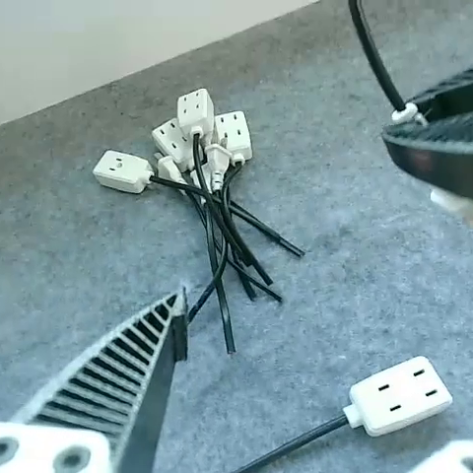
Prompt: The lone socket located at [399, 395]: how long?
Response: Measured along its longest side, the lone socket located at [399, 395] is about 2.2 inches.

